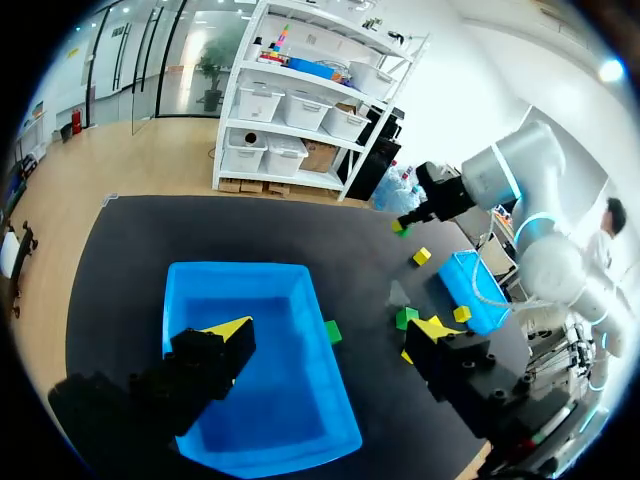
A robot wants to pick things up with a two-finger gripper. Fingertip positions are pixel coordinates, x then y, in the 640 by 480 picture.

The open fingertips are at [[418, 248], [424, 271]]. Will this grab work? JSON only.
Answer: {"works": true}

